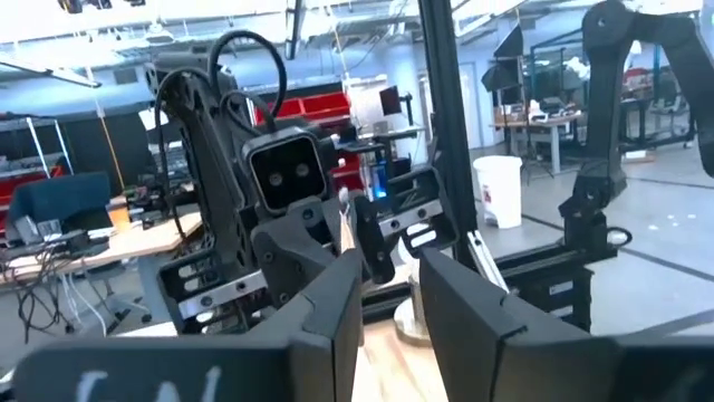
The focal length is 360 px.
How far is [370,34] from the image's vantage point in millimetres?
4618

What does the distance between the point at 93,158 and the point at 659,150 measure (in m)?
6.98

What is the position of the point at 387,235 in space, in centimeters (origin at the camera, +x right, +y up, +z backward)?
(1.9, -2.1, -24.8)

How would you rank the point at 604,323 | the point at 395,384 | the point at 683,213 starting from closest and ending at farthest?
the point at 395,384, the point at 604,323, the point at 683,213

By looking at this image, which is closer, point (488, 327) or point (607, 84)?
point (488, 327)

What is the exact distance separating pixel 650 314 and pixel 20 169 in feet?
16.58

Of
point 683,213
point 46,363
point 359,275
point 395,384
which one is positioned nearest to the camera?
point 46,363

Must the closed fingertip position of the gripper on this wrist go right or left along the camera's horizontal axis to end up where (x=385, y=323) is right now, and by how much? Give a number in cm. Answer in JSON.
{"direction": "right", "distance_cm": 2.9}

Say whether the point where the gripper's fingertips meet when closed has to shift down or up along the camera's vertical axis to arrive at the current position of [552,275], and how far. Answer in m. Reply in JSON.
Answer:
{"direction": "down", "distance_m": 0.099}

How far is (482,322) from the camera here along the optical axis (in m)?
0.06

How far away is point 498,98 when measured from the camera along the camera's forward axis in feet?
15.36

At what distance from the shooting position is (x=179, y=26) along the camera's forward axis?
4.21 meters

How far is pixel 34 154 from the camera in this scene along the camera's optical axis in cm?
361.5

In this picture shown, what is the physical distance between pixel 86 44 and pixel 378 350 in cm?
515.2

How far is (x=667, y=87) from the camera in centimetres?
454.0

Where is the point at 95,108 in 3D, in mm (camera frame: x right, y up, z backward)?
(-2978, 1075, -4027)

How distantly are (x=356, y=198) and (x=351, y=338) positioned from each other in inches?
6.02

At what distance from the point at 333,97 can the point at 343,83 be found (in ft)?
1.24

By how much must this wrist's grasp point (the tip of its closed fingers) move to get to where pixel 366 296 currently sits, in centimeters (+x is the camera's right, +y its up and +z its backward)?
(0.1, -13.2, -48.6)

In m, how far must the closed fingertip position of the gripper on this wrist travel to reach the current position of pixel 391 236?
0.14

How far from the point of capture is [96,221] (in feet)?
6.73

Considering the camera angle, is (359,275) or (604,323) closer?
(359,275)

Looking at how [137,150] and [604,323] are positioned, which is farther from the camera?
[137,150]

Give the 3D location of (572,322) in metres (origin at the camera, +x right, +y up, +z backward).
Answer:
(0.363, -0.201, -0.611)

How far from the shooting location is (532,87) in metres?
4.61

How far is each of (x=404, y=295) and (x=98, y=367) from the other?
0.57m

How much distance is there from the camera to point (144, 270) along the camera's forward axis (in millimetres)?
1882
